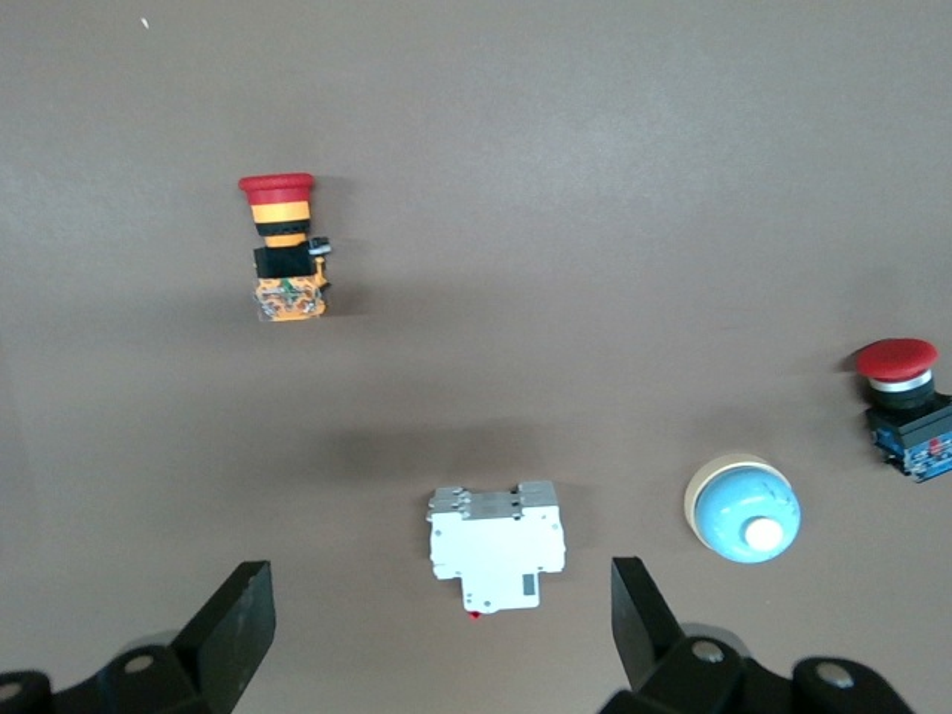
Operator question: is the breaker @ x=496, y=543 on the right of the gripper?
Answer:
yep
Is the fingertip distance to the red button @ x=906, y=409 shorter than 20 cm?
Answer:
nope
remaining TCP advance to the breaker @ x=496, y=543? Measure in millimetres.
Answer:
around 162 mm
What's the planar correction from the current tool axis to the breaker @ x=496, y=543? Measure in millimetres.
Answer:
right 22 mm / down 66 mm
